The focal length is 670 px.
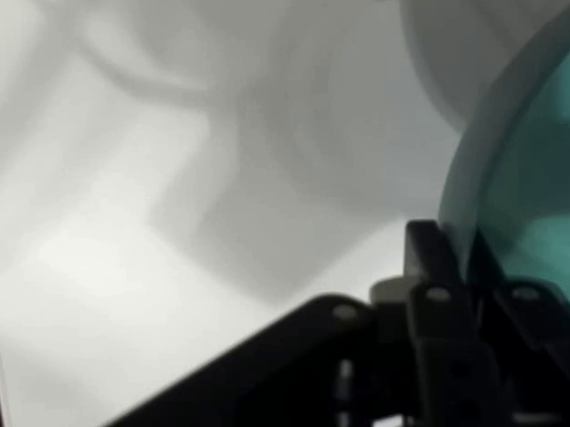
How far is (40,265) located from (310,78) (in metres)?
0.138

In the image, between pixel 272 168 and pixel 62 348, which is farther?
pixel 62 348

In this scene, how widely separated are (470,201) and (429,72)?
0.462ft

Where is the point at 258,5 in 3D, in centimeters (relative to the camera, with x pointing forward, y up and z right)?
(25.0, 7.9, -1.0)

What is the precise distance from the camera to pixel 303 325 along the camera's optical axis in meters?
0.116

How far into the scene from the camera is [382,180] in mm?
293

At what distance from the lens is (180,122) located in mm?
268

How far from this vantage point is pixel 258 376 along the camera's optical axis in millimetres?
103

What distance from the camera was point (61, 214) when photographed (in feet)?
0.920

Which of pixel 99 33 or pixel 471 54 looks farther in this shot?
pixel 471 54

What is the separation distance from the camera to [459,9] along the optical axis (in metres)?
0.262

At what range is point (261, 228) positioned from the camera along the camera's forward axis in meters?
0.296

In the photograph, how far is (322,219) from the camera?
298mm

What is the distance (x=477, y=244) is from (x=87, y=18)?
0.169 m

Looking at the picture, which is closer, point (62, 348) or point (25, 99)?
point (25, 99)

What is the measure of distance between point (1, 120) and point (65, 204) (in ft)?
0.135

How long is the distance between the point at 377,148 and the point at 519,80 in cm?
14.1

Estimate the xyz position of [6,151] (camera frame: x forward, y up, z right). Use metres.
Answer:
(0.265, 0.024, -0.107)

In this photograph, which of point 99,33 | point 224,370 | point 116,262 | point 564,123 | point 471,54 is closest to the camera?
point 224,370

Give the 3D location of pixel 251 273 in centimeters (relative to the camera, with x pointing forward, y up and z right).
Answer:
(30.6, -2.7, -1.5)

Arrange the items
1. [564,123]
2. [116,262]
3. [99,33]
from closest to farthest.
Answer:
[564,123] < [99,33] < [116,262]

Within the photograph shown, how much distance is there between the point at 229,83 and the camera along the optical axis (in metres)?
0.263

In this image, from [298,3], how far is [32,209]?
0.135 meters
